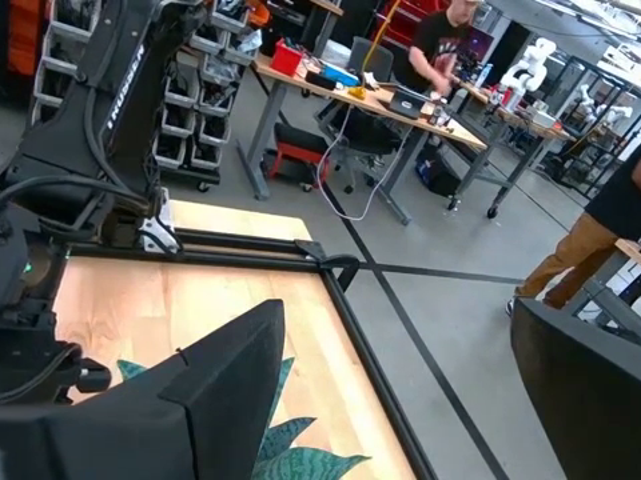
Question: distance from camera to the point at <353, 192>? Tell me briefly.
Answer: Maybe 11.4 ft.

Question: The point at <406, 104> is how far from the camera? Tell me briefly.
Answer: Around 9.1 ft.

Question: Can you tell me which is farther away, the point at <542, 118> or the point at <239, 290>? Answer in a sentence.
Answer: The point at <542, 118>, it's more distant.

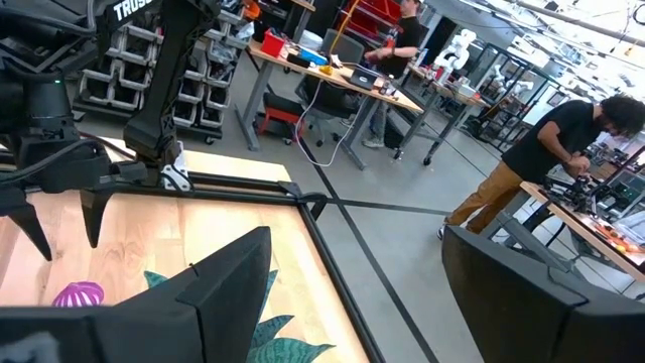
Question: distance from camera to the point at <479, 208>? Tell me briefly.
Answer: Maybe 9.4 ft.

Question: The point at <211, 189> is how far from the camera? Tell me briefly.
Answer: Around 2.5 ft.

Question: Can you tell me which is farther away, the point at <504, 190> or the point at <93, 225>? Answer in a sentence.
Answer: The point at <504, 190>, it's more distant.

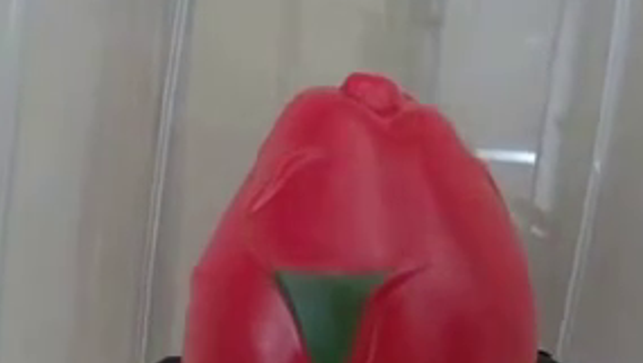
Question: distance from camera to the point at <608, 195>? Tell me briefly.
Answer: Maybe 0.5 ft.

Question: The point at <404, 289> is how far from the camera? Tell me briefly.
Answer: Around 0.3 ft.

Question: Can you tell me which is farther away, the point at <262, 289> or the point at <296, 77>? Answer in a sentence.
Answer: The point at <296, 77>, it's more distant.

